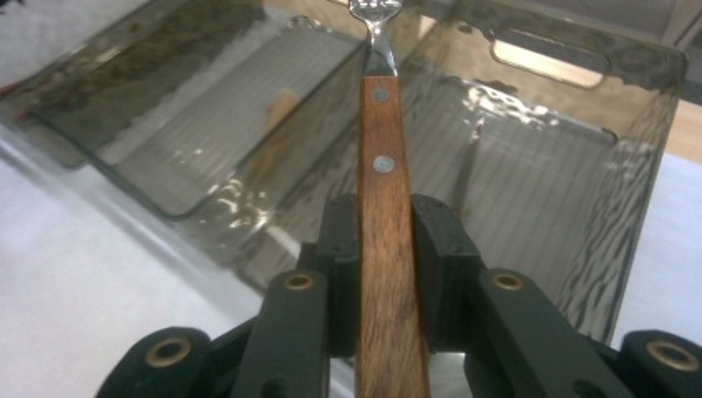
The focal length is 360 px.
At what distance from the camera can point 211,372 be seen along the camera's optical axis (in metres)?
0.059

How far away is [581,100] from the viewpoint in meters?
0.282

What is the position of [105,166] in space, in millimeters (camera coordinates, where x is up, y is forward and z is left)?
(18, 203, 139)

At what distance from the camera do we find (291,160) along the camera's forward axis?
9.45 inches

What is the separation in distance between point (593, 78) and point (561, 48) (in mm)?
32

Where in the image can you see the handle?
(385, 241)

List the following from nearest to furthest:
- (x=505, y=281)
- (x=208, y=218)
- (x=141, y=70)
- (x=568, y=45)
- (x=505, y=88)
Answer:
(x=505, y=281), (x=208, y=218), (x=568, y=45), (x=141, y=70), (x=505, y=88)

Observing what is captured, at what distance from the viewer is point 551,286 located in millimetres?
229

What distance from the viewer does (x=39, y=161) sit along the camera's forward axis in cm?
30.7

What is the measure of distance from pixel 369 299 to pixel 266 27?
1.200 ft

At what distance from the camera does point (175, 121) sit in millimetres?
322

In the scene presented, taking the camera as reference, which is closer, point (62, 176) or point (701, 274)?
point (701, 274)

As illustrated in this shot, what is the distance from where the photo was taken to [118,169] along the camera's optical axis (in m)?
0.297

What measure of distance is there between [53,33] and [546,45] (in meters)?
0.465

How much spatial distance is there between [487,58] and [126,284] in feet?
1.076

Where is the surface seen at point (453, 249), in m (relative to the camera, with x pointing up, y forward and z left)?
(-0.010, 0.073, -0.021)

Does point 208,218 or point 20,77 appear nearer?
point 208,218

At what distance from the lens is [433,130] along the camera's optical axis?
300mm
